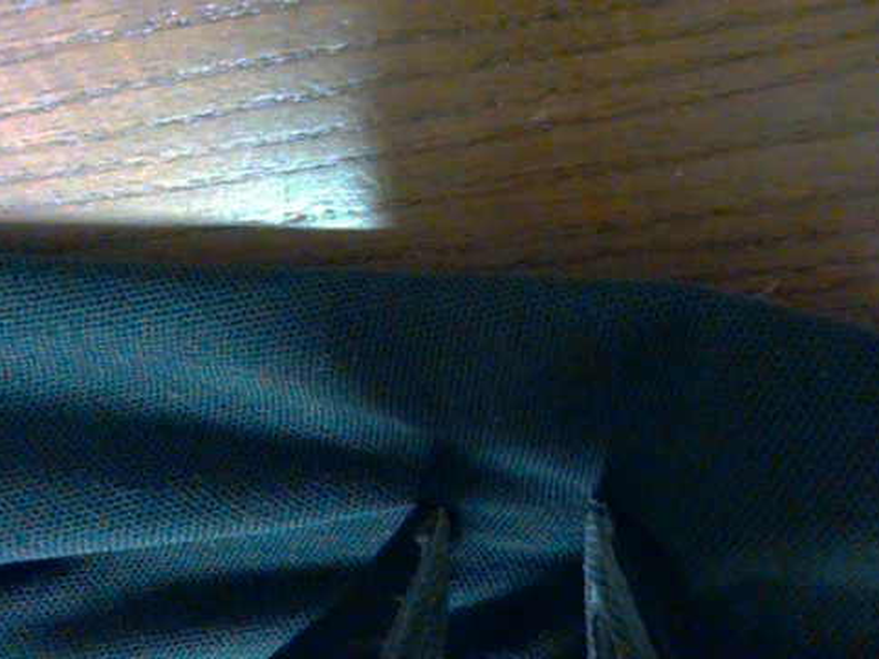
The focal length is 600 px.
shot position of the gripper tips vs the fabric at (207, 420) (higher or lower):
Lower.
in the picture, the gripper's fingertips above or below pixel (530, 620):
Above.
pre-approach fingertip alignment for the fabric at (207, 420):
4.5 centimetres left / 2.3 centimetres up.
